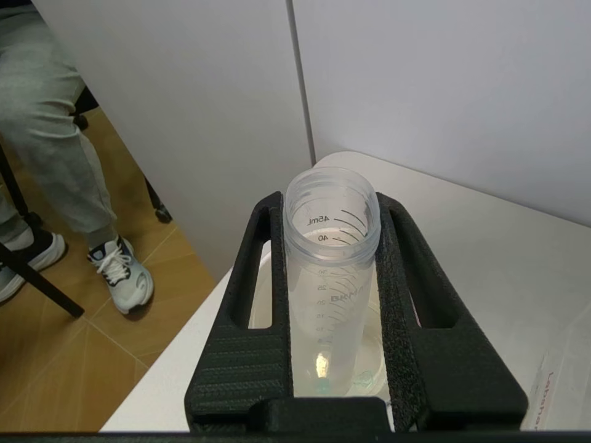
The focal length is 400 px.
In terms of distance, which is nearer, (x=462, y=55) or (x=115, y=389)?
(x=462, y=55)

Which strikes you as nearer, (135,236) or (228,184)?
(228,184)

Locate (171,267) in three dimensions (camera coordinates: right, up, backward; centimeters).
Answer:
(-38.5, -14.2, -123.5)

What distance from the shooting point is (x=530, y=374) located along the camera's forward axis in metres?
0.226

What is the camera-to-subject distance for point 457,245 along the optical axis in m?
0.287

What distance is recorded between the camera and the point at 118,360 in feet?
3.556

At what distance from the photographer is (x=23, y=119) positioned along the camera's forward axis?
2.852ft

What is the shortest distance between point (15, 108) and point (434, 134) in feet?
3.043

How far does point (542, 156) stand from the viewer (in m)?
0.258

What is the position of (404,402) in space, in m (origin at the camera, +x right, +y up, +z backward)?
(0.021, -0.035, -0.077)

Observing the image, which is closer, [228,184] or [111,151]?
[228,184]

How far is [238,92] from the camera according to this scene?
0.403 m

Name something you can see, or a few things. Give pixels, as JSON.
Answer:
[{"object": "empty clear test tube", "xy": [330, 277]}]

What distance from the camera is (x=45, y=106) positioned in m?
0.888

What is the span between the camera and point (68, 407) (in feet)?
3.371

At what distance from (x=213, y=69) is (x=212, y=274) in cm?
80.0

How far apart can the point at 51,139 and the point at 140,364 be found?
613 millimetres

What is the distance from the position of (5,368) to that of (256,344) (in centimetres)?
139.2
